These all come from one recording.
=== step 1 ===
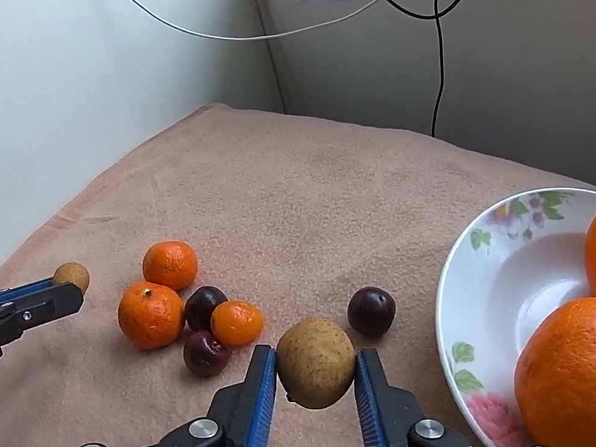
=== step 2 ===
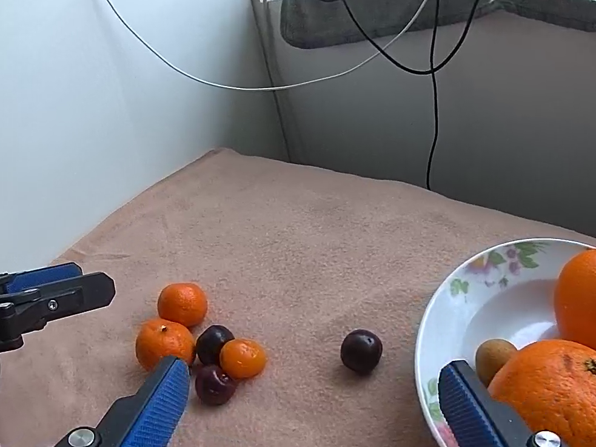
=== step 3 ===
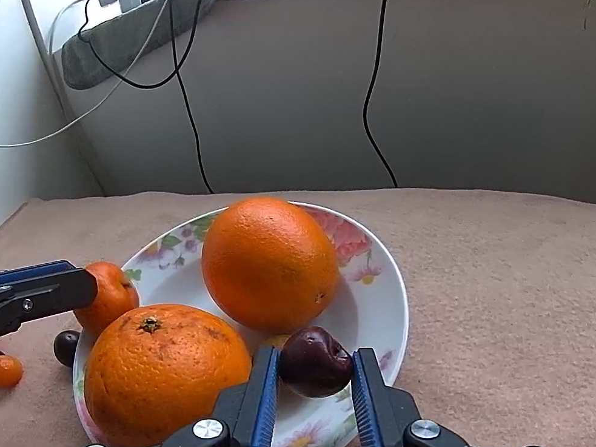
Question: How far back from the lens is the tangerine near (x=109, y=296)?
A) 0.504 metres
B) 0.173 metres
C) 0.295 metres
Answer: B)

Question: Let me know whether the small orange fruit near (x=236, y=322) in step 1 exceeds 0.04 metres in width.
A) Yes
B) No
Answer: B)

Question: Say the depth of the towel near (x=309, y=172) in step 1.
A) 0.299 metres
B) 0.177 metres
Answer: A)

